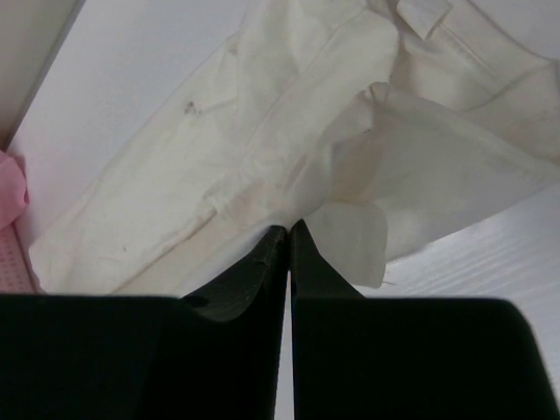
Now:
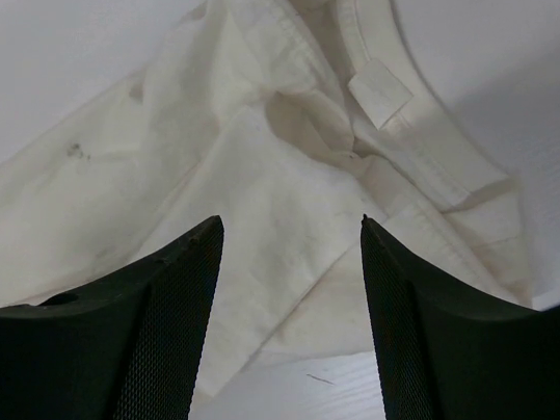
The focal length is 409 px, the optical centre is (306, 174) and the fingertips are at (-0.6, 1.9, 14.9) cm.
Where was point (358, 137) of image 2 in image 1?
[407, 50]
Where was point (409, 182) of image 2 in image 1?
[454, 78]
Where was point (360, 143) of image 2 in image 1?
[409, 55]
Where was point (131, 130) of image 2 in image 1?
[230, 80]
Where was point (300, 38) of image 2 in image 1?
out of view
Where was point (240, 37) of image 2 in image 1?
out of view
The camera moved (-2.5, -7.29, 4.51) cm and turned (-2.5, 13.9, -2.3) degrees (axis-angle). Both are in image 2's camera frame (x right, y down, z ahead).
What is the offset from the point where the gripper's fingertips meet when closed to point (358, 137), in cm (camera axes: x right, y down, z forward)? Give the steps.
Same point in image 1: (407, 50)
Lens distortion: small
Without the rotation = (407, 50) rotated by (2.5, -13.9, 2.3) degrees = (312, 36)
Disparity in y = 36 - 137 = -101 px
Pixels from centre = 36 - 174 = -138 px
Depth = (focal length * move down - pixels from centre * move ahead) / disparity = (409 * (-7.29) - (-138) * 4.51) / (-101) = (-2981.61 - (-622.38)) / (-101) = -2359.23 / (-101) = 23.4 cm
Right of the camera = (x - centre x) * depth / focal length = (358 - 306) * 23.4 / 409 = 3.0 cm
Down from the camera = (y - centre y) * depth / focal length = (137 - 174) * 23.4 / 409 = -2.1 cm
From the fingertips = (right, down, depth) - fingertips = (3.0, -2.1, 23.4) - (-0.6, 1.9, 14.9) = (3.6, -4.0, 8.5) cm
Would closing now pinch that exact spot? no
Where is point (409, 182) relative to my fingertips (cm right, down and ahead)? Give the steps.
Same point in image 1: (454, 78)
Lens distortion: small
Without the rotation = (454, 78) rotated by (2.5, -13.9, 2.3) degrees = (354, 69)
Disparity in y = 69 - 182 = -113 px
Pixels from centre = 69 - 174 = -105 px
Depth = (focal length * move down - pixels from centre * move ahead) / disparity = (409 * (-7.29) - (-105) * 4.51) / (-113) = (-2981.61 - (-473.55)) / (-113) = -2508.06 / (-113) = 22.2 cm
Right of the camera = (x - centre x) * depth / focal length = (409 - 306) * 22.2 / 409 = 5.6 cm
Down from the camera = (y - centre y) * depth / focal length = (182 - 174) * 22.2 / 409 = 0.4 cm
From the fingertips = (right, down, depth) - fingertips = (5.6, 0.4, 22.2) - (-0.6, 1.9, 14.9) = (6.2, -1.5, 7.3) cm
Would closing now pinch that exact spot? no
